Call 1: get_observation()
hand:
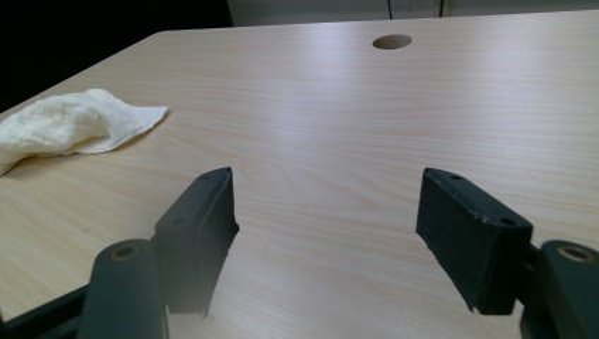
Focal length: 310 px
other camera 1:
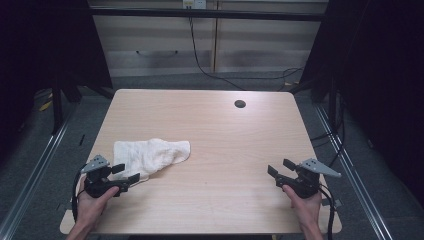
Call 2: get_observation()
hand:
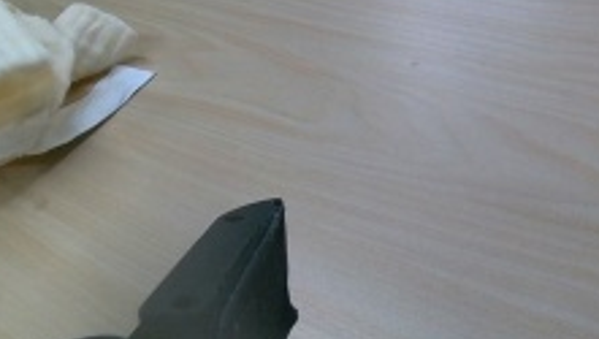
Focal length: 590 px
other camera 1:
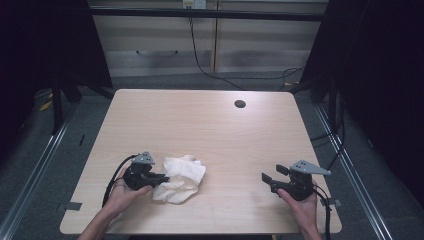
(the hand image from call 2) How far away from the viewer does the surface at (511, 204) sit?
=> 182 millimetres
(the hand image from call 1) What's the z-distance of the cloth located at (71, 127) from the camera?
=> 327 millimetres
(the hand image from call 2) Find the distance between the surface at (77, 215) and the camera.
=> 243 millimetres
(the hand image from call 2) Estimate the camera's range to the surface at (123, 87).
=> 303 millimetres
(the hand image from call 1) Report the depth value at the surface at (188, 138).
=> 313 millimetres
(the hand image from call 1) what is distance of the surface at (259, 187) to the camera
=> 236 millimetres
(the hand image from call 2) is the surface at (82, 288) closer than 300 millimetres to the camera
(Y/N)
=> Y
